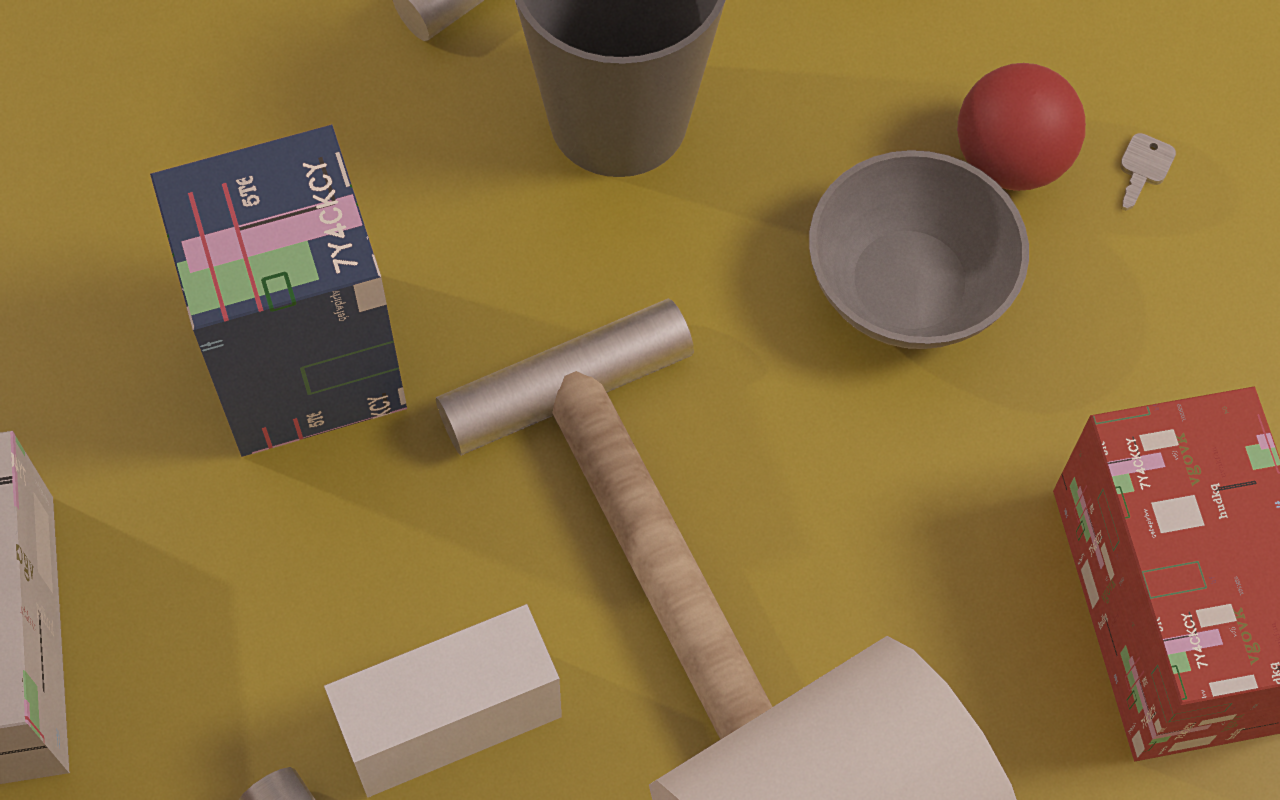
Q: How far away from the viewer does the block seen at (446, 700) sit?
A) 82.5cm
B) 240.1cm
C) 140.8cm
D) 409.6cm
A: A
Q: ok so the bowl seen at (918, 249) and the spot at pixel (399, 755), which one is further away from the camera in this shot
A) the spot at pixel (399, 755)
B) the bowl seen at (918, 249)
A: B
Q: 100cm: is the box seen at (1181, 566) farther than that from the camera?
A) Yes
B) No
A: B
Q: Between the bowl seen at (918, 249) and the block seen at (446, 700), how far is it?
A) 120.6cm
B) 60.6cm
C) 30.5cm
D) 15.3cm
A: C
